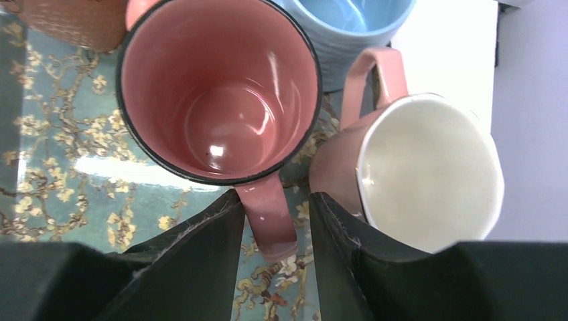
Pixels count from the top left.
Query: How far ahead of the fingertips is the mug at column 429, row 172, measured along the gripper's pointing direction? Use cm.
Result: I'd say 3.0 cm.
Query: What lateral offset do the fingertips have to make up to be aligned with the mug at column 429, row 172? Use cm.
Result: Looks like 9.7 cm right.
